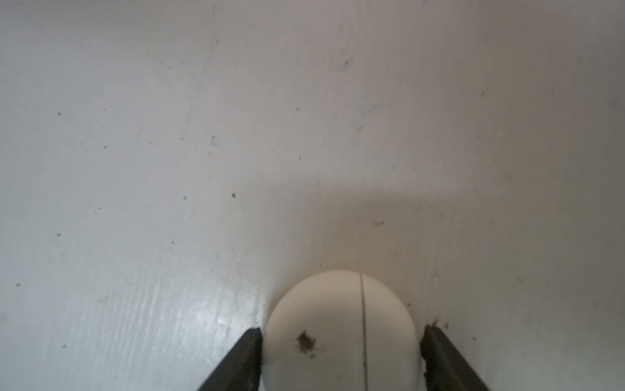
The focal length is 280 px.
The actual distance between the white charging case @ 339,375 and the spot at pixel 511,112 is close to 97 mm.
Going straight from the spot at pixel 582,116 to the spot at pixel 561,309 covers 64 mm.
From the lens, the white charging case @ 339,375 is about 82 mm away.
The camera sees the spot at pixel 538,10 at a depth of 88 mm.
The picture puts the spot at pixel 133,184 at a depth of 108 mm.
The distance from the camera to the spot at pixel 561,309 is 93 mm.
Going straight from the spot at pixel 188,86 to the spot at pixel 190,371 covers 96 mm.
